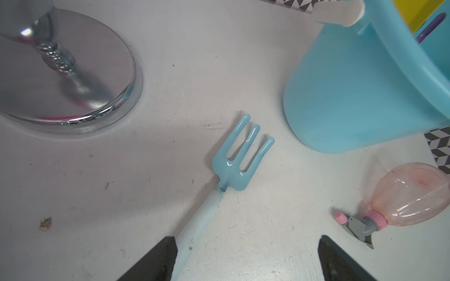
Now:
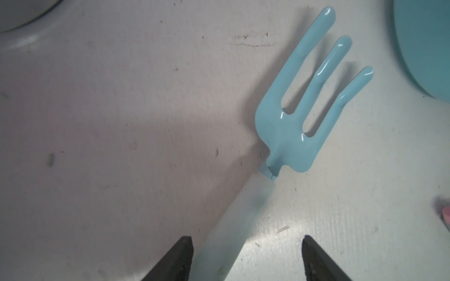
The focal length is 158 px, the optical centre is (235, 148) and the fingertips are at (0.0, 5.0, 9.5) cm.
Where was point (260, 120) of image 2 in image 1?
[215, 164]
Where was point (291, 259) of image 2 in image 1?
[238, 246]
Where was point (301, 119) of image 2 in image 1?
[238, 163]
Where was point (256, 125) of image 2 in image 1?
[212, 166]
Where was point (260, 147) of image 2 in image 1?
[217, 178]
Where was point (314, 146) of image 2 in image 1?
[247, 177]
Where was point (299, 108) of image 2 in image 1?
[237, 157]
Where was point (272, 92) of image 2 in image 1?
[221, 150]
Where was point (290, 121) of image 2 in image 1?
[232, 164]
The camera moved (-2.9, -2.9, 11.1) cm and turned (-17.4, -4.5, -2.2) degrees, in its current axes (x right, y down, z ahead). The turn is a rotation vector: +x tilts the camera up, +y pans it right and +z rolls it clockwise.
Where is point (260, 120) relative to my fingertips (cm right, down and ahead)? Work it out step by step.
In image 1: (215, 164)
Lens distortion: small
Without the rotation = (215, 164) rotated by (17.4, 4.5, 2.2) degrees = (228, 115)
Disparity in x = 228 - 260 = -32 px
Pixels from centre = 228 - 235 = -7 px
Depth = (focal length * move right - pixels from centre * move ahead) / disparity = (158 * (-2.9) - (-7) * 11.1) / (-32) = (-458.2 - (-77.7)) / (-32) = -380.5 / (-32) = 11.9 cm
Right of the camera ≈ 1.9 cm
Down from the camera ≈ -1.9 cm
From the fingertips = (right, down, depth) - fingertips = (1.9, -1.9, 11.9) - (0.0, 5.0, 9.5) = (1.9, -6.9, 2.4) cm
Between the fingers? no
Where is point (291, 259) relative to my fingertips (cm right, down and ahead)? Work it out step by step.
In image 1: (238, 246)
Lens distortion: small
Without the rotation = (238, 246) rotated by (17.4, 4.5, 2.2) degrees = (247, 189)
Disparity in y = 189 - 259 = -70 px
Pixels from centre = 189 - 148 = 41 px
Depth = (focal length * move down - pixels from centre * move ahead) / disparity = (158 * (-2.9) - 41 * 11.1) / (-70) = (-458.2 - 455.1) / (-70) = -913.3 / (-70) = 13.0 cm
Right of the camera ≈ 4.6 cm
Down from the camera ≈ 8.6 cm
From the fingertips = (right, down, depth) - fingertips = (4.6, 8.6, 13.0) - (0.0, 5.0, 9.5) = (4.6, 3.6, 3.5) cm
Between the fingers? no
